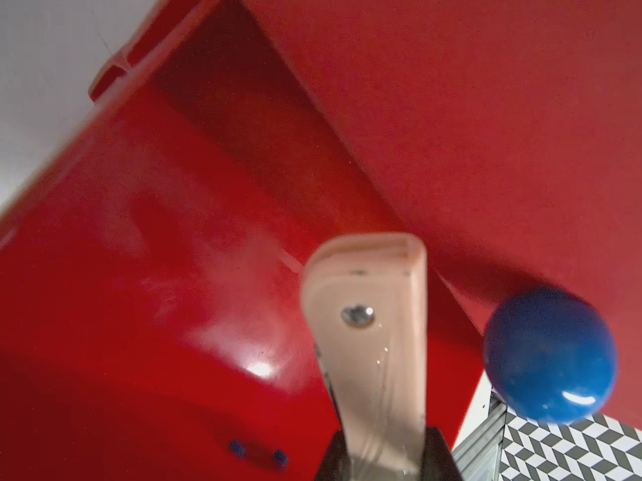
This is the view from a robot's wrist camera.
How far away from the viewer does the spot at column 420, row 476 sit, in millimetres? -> approx. 81 millimetres
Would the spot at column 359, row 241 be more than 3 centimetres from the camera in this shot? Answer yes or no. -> yes
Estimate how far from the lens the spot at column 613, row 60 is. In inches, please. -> approx. 1.5 inches
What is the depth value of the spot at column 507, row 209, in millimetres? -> approx. 65 millimetres
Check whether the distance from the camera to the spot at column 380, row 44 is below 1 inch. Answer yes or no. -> no
